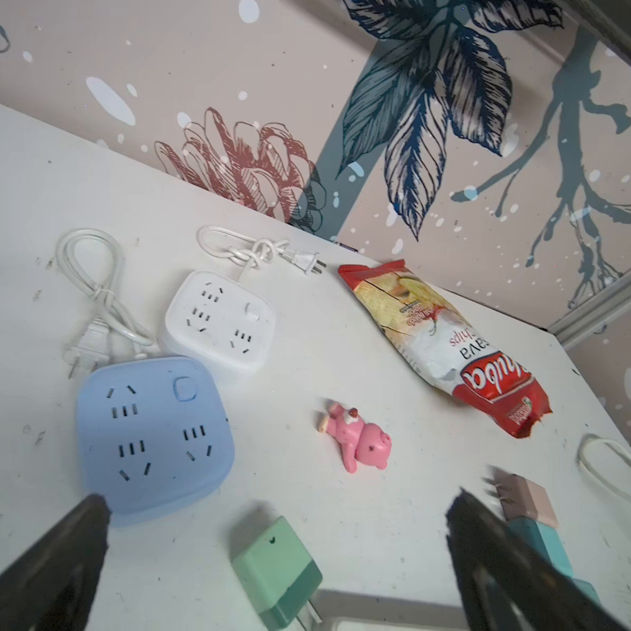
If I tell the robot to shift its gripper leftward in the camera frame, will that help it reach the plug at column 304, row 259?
No

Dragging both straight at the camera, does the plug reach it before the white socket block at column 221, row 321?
No

